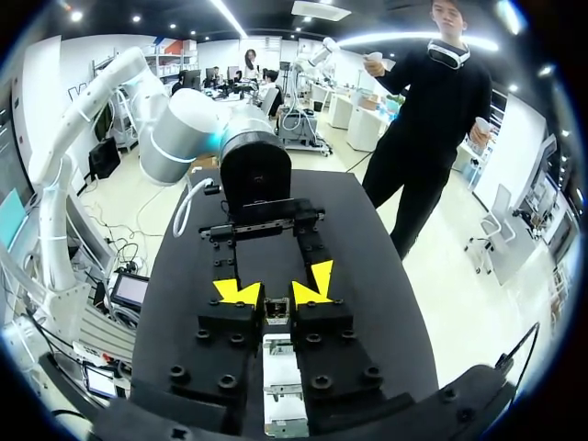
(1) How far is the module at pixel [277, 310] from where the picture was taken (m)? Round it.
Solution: 0.1m
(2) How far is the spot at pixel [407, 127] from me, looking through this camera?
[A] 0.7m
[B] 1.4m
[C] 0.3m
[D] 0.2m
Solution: A
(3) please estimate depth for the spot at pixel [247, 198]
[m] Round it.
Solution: 0.2m
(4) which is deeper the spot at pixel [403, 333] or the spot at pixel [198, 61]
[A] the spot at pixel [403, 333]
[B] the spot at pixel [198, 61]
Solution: B
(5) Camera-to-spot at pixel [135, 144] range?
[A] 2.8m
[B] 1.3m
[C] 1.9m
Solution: A
